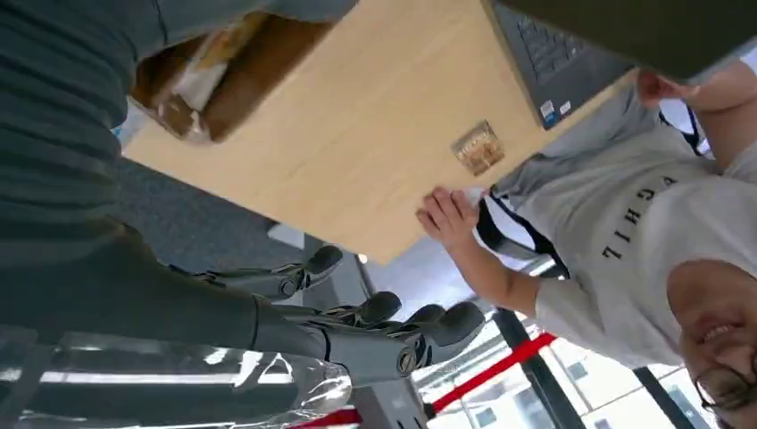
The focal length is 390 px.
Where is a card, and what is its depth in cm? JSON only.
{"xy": [480, 147], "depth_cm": 54.0}
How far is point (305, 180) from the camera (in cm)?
46.4
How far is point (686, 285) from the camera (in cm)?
62.8
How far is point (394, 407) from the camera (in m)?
1.180
